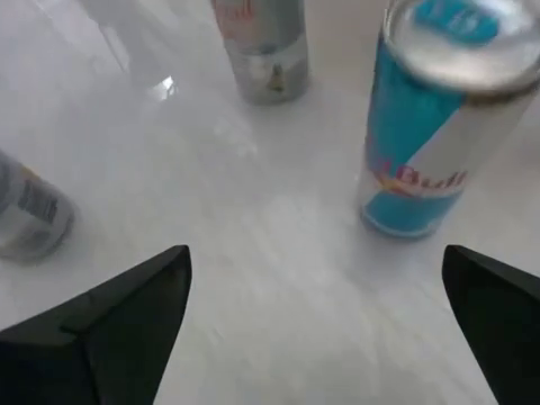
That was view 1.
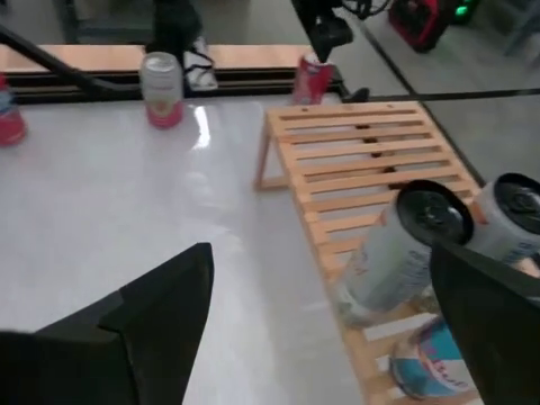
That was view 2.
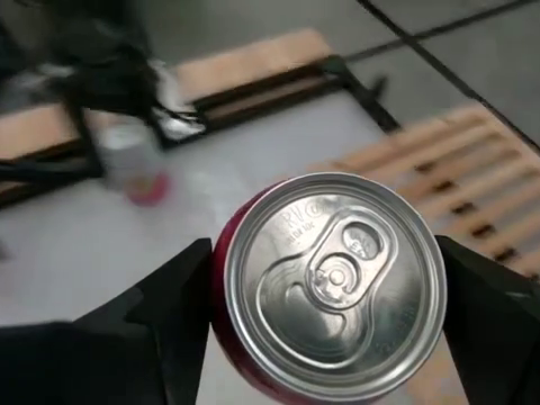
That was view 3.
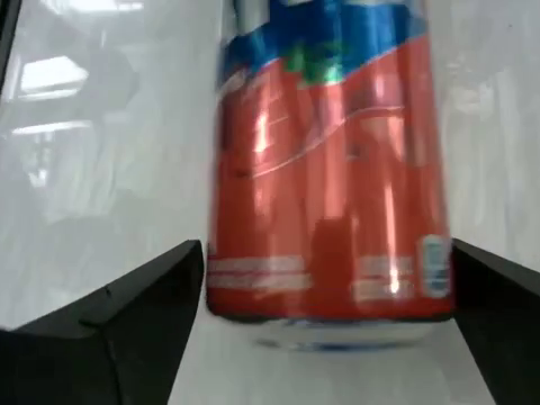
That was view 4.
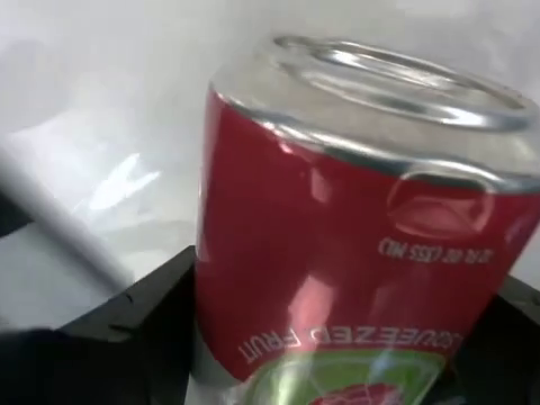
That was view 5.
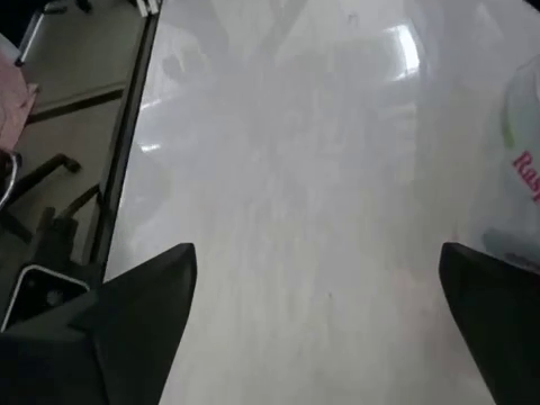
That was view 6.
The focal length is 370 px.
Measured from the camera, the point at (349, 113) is 234 millimeters away.
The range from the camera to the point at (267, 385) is 172 millimeters.
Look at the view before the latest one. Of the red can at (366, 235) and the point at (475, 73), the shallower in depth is the red can at (366, 235).
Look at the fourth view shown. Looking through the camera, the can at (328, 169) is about 77 millimeters away.
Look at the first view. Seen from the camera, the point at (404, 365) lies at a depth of 186 millimeters.
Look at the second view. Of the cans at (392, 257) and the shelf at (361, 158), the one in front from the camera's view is the cans.
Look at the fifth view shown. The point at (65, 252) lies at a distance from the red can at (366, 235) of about 180 millimeters.
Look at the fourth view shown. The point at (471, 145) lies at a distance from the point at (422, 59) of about 57 millimeters.
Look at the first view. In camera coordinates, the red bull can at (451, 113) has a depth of 110 millimeters.
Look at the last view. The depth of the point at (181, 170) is 257 millimeters.
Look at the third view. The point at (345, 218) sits 95 millimeters from the camera.
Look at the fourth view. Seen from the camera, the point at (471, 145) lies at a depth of 127 millimeters.
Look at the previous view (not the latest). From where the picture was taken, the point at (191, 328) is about 80 millimeters away.
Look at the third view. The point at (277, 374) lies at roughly 81 millimeters from the camera.
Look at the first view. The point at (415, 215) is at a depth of 176 millimeters.
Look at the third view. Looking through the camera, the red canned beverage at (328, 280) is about 90 millimeters away.
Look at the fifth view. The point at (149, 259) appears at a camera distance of 185 millimeters.
